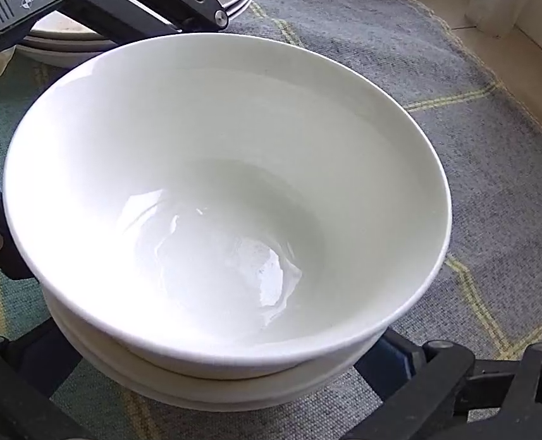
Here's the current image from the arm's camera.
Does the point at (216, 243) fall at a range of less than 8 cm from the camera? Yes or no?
No
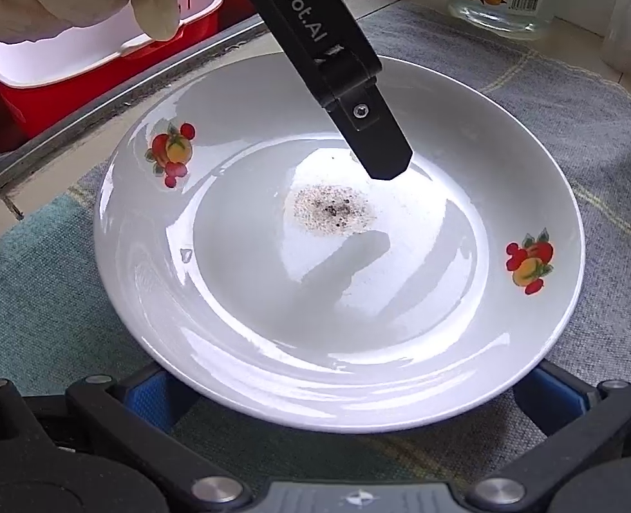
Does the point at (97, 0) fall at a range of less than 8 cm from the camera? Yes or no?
No
